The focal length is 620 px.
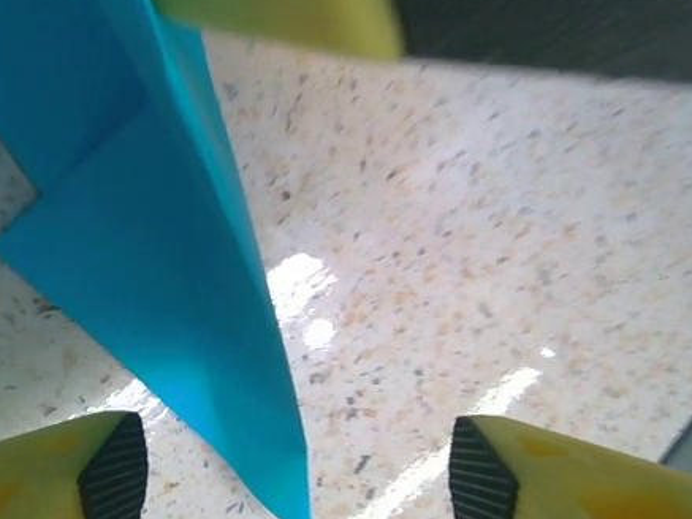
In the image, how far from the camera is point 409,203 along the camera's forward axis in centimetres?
15.7

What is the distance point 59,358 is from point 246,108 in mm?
62

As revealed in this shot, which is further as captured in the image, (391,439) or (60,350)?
(391,439)

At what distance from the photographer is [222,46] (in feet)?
0.397

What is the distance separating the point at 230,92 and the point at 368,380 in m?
0.078

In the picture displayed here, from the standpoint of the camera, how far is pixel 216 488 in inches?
5.37

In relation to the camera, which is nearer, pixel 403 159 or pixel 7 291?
pixel 7 291

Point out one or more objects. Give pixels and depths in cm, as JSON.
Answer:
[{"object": "folded sheet", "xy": [155, 234], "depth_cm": 11.6}]

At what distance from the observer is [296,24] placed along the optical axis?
6.1 cm

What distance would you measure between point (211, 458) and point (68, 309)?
47 mm

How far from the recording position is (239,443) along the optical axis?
0.440 ft

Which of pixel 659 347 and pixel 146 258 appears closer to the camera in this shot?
pixel 146 258

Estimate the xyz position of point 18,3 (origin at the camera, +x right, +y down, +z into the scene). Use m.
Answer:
(-0.055, -0.043, 0.096)

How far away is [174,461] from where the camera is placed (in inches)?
5.09

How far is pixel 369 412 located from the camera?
0.159 metres

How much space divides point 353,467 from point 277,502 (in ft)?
0.088

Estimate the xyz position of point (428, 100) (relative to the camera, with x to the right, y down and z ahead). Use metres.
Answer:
(0.021, -0.040, 0.156)

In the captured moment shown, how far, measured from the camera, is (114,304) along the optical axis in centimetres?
11.5
